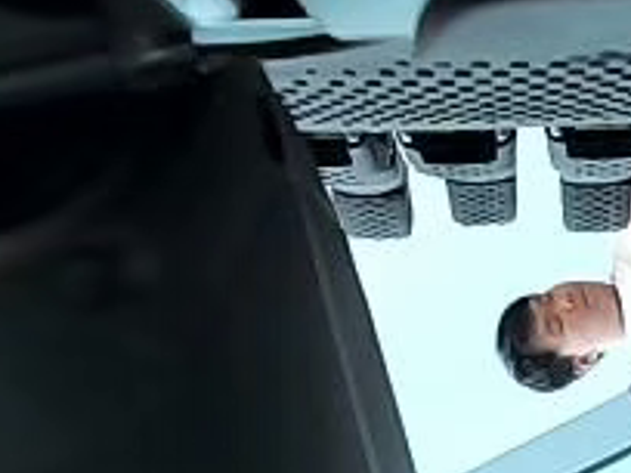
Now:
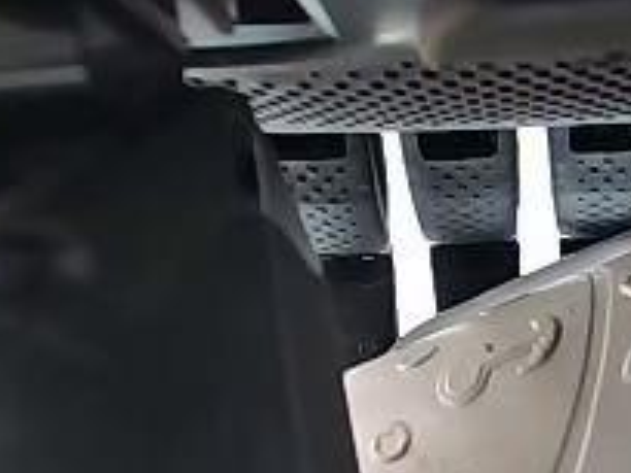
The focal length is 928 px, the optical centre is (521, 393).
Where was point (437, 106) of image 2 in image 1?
on the gripper
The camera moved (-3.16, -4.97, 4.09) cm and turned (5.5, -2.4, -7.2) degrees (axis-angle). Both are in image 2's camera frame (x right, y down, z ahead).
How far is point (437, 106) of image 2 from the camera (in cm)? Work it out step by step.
Same point in image 1: it moves with the camera, so can't triangulate
Depth by eye ≈ 8.3 cm
